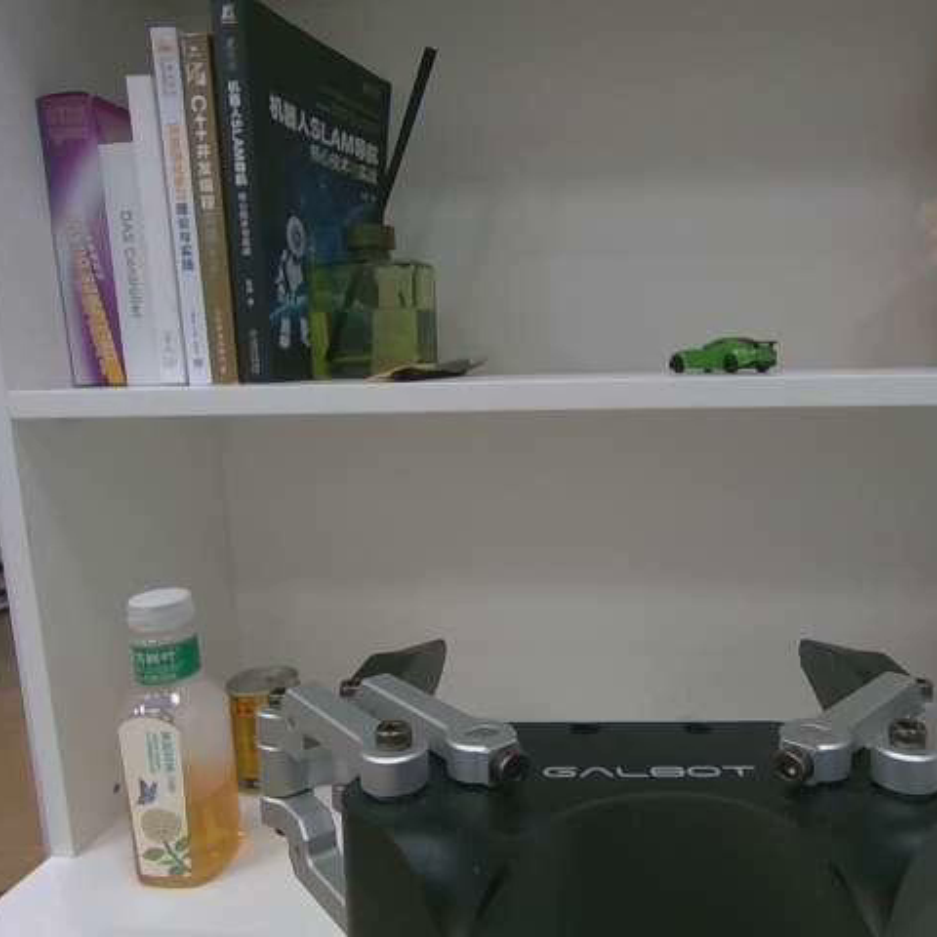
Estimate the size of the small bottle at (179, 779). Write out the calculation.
Physical size ≈ 20.9 cm
Opposite edges: (157, 589), (192, 886)
Size in pixels = √((192 − 157)² + (886 − 589)²) = 299 px
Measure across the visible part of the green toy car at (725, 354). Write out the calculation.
Physical size ≈ 7.5 cm
Opposite edges: (672, 356), (775, 354)
Size in pixels = √((775 − 672)² + (356 − 354)²) = 103 px
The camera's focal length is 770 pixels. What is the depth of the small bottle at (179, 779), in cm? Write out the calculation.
Depth = focal length × physical size / size in pixels = 770 × 20.9 / 299 = 53.8 cm
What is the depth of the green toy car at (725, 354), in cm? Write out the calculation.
Depth = focal length × physical size / size in pixels = 770 × 7.5 / 103 = 56.1 cm
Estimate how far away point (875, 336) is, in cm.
67.5
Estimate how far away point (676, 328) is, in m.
0.69
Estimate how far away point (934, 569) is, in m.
0.70
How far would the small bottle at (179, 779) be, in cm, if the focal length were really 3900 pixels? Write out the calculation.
Depth = focal length × physical size / size in pixels = 3900 × 20.9 / 299 = 272.6 cm
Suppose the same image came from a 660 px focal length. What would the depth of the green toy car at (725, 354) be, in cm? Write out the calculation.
Depth = focal length × physical size / size in pixels = 660 × 7.5 / 103 = 48.1 cm
